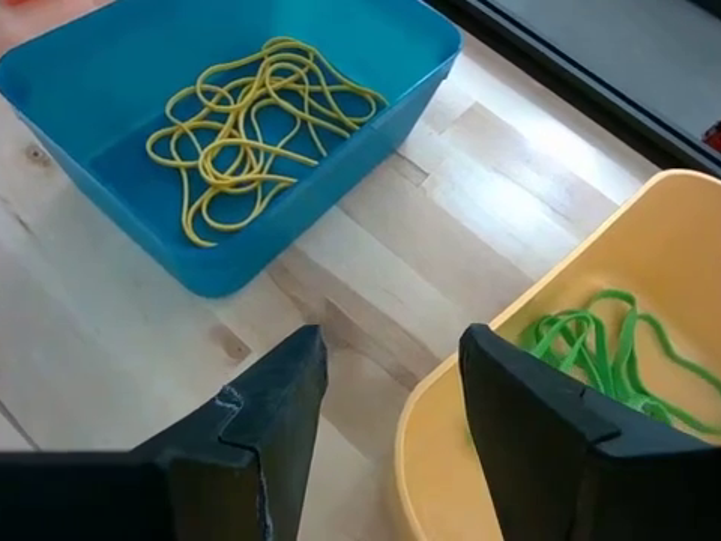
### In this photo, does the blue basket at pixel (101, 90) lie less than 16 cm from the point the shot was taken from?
No.

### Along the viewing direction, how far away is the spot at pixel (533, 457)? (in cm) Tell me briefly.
Close to 7.5 cm.

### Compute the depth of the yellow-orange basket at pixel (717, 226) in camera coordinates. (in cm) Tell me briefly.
About 22.2 cm from the camera.

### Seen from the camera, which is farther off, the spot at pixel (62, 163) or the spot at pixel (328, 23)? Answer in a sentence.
The spot at pixel (328, 23) sits farther back.

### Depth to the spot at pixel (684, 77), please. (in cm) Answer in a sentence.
It's roughly 182.6 cm from the lens.

